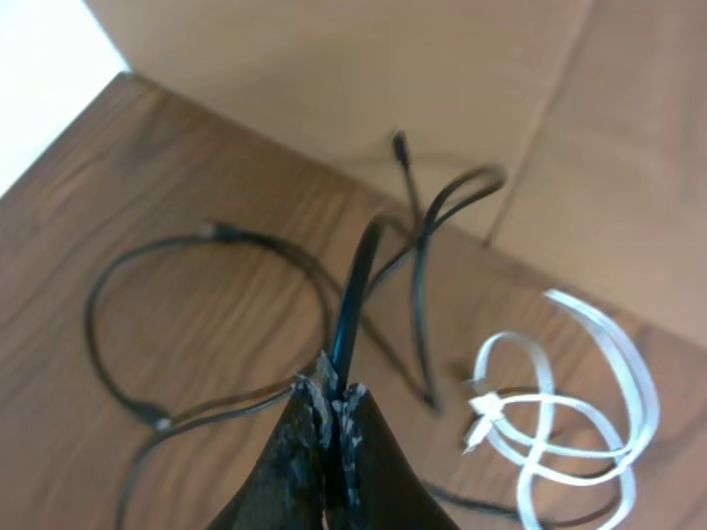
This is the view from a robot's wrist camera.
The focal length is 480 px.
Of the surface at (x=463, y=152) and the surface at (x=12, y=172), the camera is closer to the surface at (x=463, y=152).
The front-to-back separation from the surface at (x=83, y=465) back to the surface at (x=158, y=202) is 9 centimeters.
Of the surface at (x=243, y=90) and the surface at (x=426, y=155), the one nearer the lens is the surface at (x=426, y=155).
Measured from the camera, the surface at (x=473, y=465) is 33 centimeters away.
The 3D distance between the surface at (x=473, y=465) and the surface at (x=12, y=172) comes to 48 centimeters.
